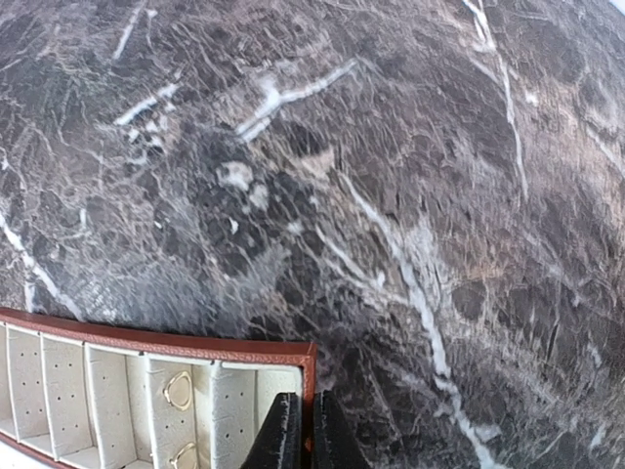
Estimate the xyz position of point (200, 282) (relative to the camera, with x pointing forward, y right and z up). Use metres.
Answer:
(0.132, -0.042, -0.019)

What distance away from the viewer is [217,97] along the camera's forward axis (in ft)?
0.497

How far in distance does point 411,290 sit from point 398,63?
0.111 m

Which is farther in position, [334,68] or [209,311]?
[334,68]

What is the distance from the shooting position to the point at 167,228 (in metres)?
0.138

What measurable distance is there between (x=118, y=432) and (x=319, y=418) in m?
0.083

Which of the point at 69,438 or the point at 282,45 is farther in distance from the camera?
the point at 282,45

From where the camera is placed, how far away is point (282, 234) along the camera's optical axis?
134 mm

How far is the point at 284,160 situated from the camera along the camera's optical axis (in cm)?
14.1

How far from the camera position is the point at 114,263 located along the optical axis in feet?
0.445

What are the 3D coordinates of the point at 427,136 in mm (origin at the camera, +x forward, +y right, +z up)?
(140, 56, 45)

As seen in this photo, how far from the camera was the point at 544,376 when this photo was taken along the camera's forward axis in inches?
4.45

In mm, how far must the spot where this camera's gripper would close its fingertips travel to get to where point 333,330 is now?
36

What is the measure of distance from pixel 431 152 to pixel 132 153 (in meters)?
0.141

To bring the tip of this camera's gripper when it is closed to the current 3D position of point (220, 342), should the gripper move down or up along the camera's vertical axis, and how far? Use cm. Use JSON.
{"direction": "up", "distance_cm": 1.9}

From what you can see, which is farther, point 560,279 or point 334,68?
point 334,68

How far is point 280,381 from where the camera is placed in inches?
4.17

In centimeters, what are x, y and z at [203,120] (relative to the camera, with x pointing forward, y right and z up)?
(14.9, -4.7, 5.5)

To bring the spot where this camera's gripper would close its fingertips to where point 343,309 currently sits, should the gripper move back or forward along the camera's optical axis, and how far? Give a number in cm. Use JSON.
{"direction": "forward", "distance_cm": 3.3}

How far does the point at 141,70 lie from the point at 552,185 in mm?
227

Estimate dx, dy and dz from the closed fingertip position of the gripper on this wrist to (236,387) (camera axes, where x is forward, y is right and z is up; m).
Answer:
(0.007, -0.022, 0.002)

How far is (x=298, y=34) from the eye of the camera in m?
0.158

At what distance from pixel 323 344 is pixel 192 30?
0.597ft

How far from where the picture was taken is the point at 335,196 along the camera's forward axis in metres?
0.136

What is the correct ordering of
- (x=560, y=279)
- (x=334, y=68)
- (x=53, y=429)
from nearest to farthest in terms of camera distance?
(x=53, y=429) < (x=560, y=279) < (x=334, y=68)

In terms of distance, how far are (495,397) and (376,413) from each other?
0.172 feet

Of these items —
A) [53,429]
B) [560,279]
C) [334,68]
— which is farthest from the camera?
[334,68]
